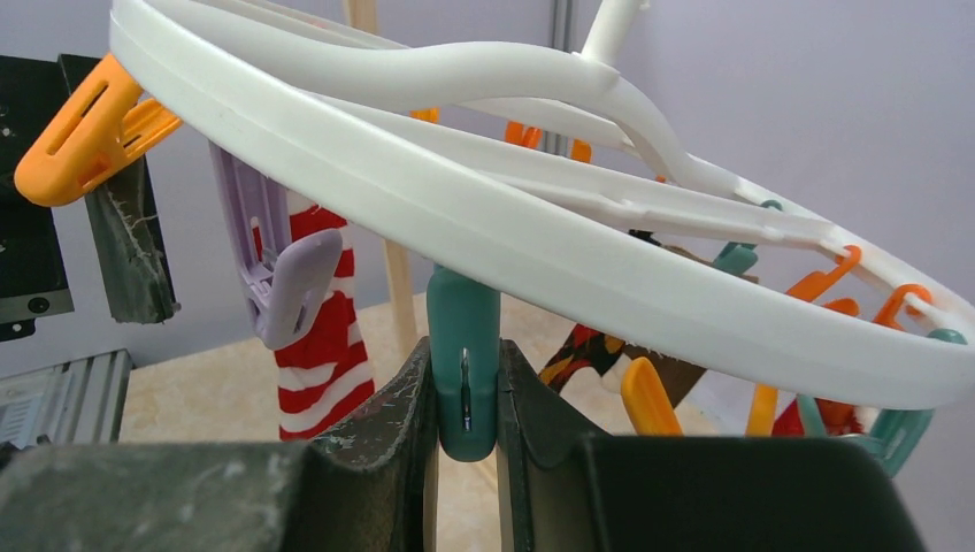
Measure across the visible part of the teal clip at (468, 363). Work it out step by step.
Actual size ~ 1.5 cm
Opposite edges: (432, 363), (498, 363)
Size in pixels = 498 - 432 = 66 px
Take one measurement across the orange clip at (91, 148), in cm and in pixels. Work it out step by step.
Actual size ~ 2.8 cm
Opposite edges: (56, 115), (115, 171)
Size in pixels = sqrt((115 - 56)**2 + (171 - 115)**2) = 81 px
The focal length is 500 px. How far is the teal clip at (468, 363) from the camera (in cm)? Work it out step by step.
Depth = focal length * actual size / size in pixels = 500 * 1.5 / 66 = 11.4 cm
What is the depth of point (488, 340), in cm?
11.1
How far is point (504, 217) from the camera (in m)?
0.087
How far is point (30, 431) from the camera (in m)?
0.624
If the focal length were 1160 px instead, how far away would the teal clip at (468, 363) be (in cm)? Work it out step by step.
Depth = focal length * actual size / size in pixels = 1160 * 1.5 / 66 = 26.4 cm
